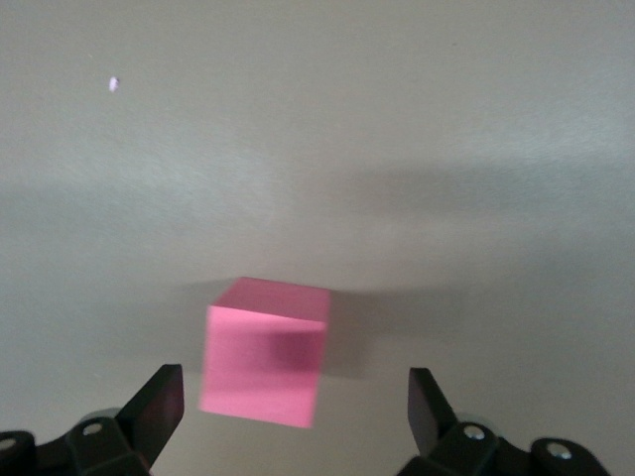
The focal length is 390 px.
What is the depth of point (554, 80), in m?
0.228
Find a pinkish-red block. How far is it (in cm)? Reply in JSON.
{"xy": [265, 364], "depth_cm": 19.9}
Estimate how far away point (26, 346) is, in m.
0.266
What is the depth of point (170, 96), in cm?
23.8
